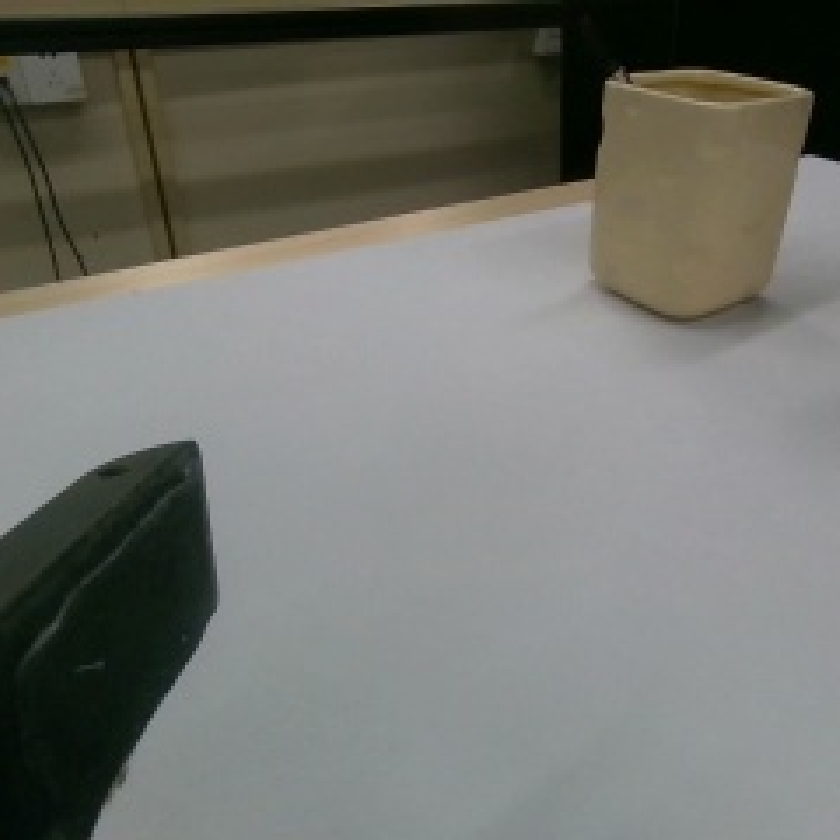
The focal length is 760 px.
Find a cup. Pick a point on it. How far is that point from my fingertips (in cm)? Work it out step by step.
Where the fingertips would meet: at (552, 471), depth ≈ 11.4 cm
Cup: at (705, 127), depth ≈ 33.8 cm
Ahead = object depth - fingertip depth = 33.8 - 11.4 = 22.4 cm
Right of the fingertips ≈ 8.7 cm
Down from the fingertips ≈ -13.9 cm
Straight-line distance = √(ahead² + right² + down²) = √(22.4² + 8.7² + (-13.9)²) = 27.8 cm
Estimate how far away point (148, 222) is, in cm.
143.2
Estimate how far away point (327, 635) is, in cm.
21.9
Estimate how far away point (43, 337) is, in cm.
36.6
